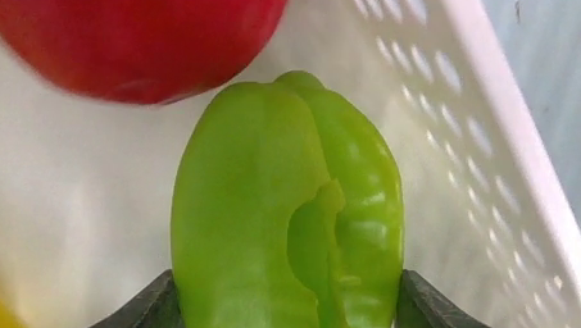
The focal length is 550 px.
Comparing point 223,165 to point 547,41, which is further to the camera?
point 547,41

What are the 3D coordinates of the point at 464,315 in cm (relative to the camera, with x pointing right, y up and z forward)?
(3.4, -3.0, 10.5)

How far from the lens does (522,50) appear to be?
0.175 metres

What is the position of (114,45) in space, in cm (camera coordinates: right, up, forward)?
(-3.3, 2.2, 10.5)

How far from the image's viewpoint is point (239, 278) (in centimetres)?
12.3

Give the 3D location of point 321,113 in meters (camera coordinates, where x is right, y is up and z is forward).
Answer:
(0.007, 0.011, 0.121)

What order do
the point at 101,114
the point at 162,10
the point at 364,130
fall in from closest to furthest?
the point at 162,10 < the point at 364,130 < the point at 101,114

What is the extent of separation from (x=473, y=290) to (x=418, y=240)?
0.031m

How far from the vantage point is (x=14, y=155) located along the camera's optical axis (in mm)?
175

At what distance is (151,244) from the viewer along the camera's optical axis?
186mm

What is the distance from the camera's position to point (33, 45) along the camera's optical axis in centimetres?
10.8

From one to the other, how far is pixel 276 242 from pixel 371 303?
2.8cm

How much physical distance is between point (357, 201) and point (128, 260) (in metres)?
0.099

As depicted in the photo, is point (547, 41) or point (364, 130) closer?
point (364, 130)

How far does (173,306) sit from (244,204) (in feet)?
0.096

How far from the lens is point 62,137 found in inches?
6.85

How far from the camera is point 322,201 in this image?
11.7 centimetres

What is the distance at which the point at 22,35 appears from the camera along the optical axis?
0.351 feet

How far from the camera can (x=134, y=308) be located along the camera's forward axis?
0.112 metres

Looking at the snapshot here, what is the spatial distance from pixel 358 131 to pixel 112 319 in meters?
0.065

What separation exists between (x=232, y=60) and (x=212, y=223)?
0.036 metres

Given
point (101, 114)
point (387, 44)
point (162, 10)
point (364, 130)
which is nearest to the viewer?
point (162, 10)

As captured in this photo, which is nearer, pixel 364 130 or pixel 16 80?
pixel 364 130
